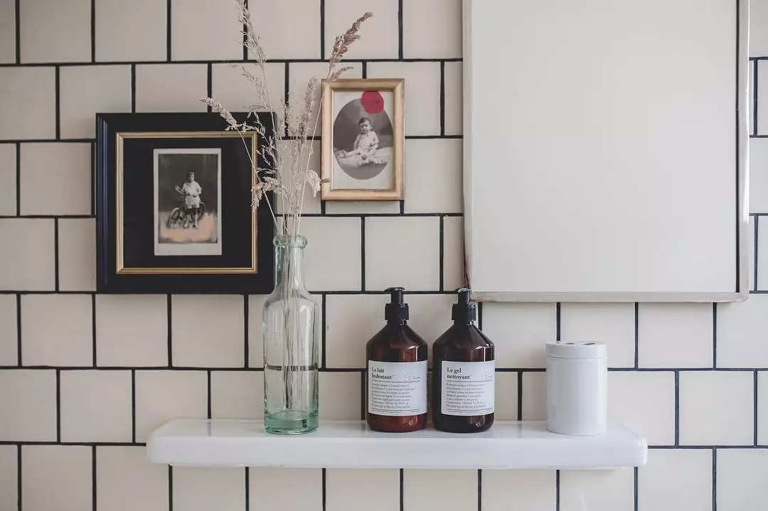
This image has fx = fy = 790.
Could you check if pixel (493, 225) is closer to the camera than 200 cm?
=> yes
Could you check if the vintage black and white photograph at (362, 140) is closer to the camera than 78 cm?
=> no
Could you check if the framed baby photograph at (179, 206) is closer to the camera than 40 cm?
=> no
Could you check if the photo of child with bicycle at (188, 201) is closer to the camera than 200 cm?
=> yes
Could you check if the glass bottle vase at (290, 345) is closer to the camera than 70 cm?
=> no
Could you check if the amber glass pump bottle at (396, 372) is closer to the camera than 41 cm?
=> no
